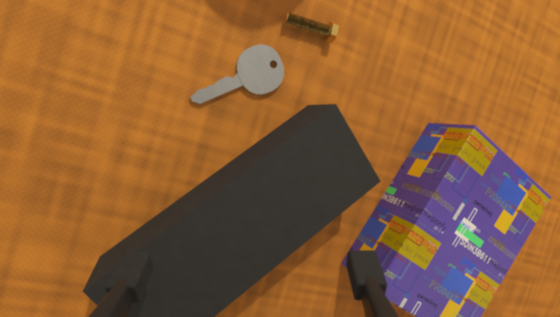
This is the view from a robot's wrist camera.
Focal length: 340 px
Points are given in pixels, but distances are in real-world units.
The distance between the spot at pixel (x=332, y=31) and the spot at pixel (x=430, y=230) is 117 millimeters.
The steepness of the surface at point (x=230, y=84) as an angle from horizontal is 0°.
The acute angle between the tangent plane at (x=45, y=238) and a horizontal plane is 0°.
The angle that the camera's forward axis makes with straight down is 19°.
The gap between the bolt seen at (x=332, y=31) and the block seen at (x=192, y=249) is 34 millimeters.
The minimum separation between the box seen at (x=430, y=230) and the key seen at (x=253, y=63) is 93 millimeters.
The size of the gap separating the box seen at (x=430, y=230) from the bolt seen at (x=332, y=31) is 82 millimeters.
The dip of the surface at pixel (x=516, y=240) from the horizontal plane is 0°.
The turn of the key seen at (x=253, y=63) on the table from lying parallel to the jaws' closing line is 23°.
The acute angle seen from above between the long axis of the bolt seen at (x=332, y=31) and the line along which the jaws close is 12°.
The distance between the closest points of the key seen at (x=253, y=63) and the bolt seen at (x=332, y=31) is 14 millimeters.
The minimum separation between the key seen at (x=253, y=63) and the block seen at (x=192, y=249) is 18 millimeters.
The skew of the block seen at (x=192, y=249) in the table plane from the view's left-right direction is 34°.
